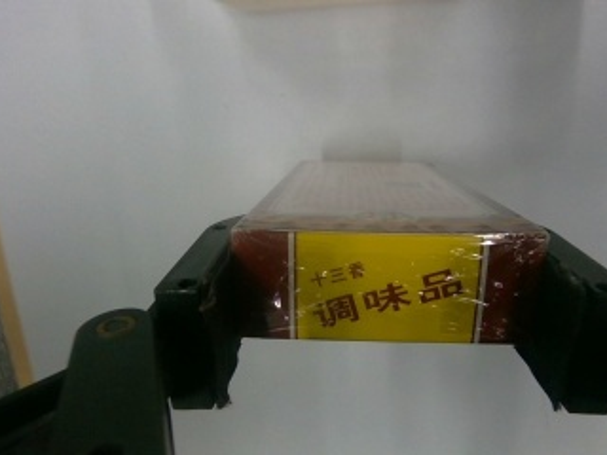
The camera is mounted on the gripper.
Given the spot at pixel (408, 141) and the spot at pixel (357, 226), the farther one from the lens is the spot at pixel (408, 141).
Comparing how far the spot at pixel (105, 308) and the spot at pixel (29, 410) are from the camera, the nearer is the spot at pixel (29, 410).
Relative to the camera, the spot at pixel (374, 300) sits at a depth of 6.9 centimetres.
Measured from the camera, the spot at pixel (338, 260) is 6.9 centimetres away.
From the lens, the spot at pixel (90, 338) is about 6.6 centimetres away.
